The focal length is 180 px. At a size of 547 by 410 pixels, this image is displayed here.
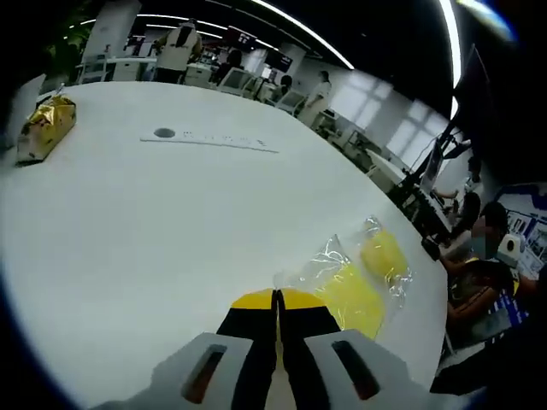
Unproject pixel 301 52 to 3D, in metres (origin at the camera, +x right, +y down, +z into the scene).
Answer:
(0.852, -5.360, 4.633)

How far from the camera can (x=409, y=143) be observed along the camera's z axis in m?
3.29

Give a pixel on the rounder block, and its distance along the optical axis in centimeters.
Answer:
(382, 254), 21.3 centimeters

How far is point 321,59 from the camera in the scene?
179.21 inches

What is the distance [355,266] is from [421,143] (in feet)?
15.18

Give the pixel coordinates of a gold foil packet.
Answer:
[46,126]

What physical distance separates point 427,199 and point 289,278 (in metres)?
0.70

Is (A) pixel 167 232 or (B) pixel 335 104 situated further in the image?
(B) pixel 335 104

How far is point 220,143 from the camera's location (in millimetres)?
318

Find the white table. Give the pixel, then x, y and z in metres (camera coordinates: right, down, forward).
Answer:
(128, 239), at (-0.131, 0.031, 0.118)

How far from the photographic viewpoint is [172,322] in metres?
0.09

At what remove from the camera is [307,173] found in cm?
38.9

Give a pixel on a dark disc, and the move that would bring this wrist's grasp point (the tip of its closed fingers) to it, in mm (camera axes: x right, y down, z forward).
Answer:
[164, 132], offset (-201, -181, 138)

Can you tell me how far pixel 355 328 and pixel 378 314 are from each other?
38 mm

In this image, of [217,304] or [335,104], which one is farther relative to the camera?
[335,104]

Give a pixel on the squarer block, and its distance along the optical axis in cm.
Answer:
[349, 297], 12.9 cm

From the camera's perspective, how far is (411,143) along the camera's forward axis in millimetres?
3256

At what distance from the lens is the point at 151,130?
9.90 inches

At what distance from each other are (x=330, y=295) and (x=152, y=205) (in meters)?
0.19

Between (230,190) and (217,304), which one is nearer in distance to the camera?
(217,304)

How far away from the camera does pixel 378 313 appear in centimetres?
12.5

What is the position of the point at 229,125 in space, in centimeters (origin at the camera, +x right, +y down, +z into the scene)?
(-11.8, -19.6, 40.9)
